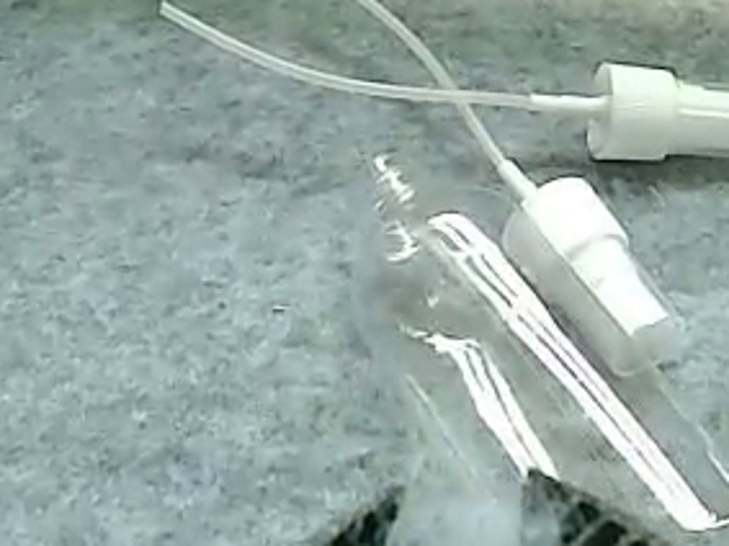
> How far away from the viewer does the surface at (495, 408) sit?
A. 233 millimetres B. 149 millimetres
A
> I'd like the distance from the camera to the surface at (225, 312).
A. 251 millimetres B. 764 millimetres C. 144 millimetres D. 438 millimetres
A
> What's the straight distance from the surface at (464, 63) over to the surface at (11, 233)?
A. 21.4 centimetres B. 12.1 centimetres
B
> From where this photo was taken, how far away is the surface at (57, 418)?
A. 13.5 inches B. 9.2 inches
B
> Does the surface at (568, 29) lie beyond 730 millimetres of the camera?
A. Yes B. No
B
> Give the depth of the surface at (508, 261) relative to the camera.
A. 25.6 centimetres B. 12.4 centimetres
A
